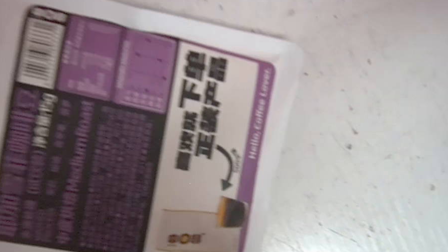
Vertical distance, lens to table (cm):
13
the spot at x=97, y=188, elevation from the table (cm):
0
